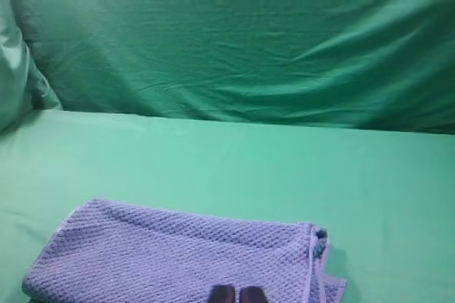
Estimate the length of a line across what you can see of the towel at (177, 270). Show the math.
Real size ≈ 43.0 cm
Endpoints: (39, 255), (343, 289)
Size in pixels = √((343 − 39)² + (289 − 255)²) = 306 px
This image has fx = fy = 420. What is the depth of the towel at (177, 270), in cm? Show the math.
Depth = focal length × real size / size in pixels = 420 × 43.0 / 306 = 59.0 cm
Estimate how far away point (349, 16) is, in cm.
75.1
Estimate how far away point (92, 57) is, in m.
1.008
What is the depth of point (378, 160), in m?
0.752
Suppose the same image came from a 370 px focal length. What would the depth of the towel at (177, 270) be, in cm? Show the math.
Depth = focal length × real size / size in pixels = 370 × 43.0 / 306 = 52.0 cm
